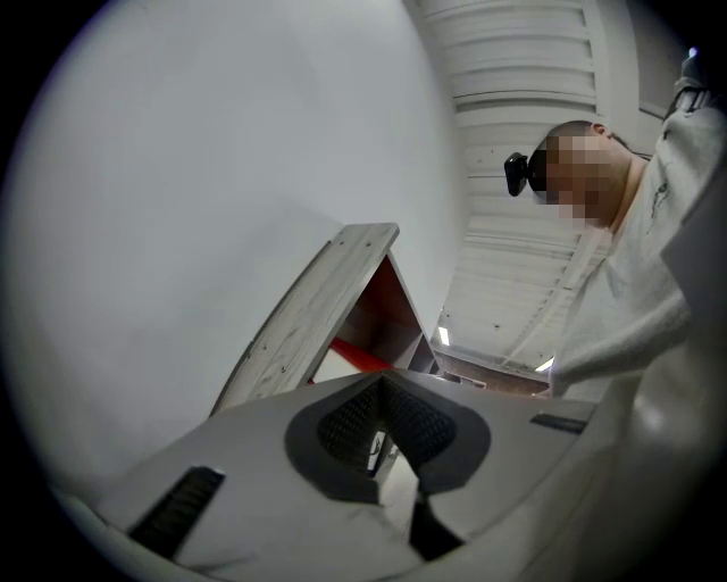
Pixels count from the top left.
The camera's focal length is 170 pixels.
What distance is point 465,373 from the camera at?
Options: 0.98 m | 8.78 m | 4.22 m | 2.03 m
4.22 m
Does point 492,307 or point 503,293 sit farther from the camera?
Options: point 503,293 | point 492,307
point 492,307
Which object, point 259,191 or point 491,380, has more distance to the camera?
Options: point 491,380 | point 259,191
point 491,380
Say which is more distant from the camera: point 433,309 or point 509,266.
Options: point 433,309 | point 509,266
point 509,266
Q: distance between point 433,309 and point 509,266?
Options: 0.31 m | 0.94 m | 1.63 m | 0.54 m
1.63 m
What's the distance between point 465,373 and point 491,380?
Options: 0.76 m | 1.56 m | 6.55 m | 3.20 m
0.76 m
